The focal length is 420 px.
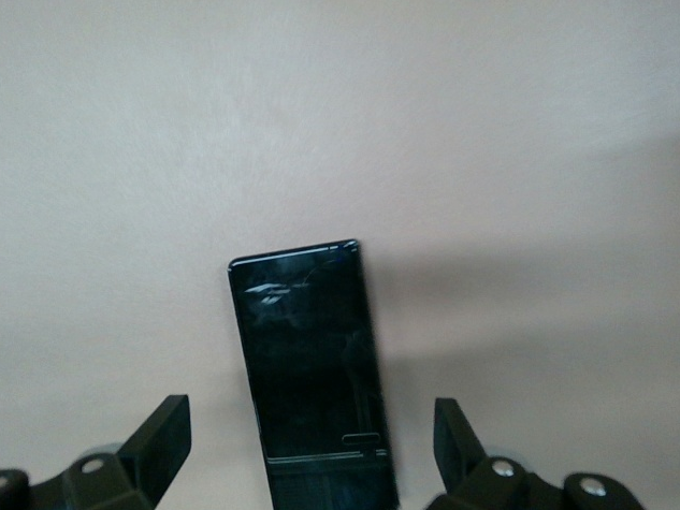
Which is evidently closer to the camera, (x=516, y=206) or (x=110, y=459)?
(x=110, y=459)

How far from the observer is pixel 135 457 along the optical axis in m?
0.113

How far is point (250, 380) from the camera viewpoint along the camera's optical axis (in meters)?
0.235

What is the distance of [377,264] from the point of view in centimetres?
23.2

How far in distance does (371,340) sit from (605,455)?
15.8 cm

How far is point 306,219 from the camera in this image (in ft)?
0.751

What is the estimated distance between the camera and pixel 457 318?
235 mm

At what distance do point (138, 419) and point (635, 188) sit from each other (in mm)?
311

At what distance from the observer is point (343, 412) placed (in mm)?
236

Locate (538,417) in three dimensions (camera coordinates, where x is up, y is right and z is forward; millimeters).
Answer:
(-95, 116, 240)

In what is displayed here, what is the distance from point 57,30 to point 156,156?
0.081 m

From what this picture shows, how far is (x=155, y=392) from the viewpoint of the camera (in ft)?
0.784

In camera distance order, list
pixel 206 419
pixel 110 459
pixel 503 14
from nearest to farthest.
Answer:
pixel 110 459 → pixel 503 14 → pixel 206 419

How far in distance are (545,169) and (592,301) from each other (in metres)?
0.080

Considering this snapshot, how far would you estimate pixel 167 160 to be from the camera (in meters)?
0.226

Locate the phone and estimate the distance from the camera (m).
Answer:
[315,374], 0.234 m

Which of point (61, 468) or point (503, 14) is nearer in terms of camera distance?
point (503, 14)

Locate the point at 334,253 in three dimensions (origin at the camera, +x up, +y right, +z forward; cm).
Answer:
(0.1, -0.3, 22.6)
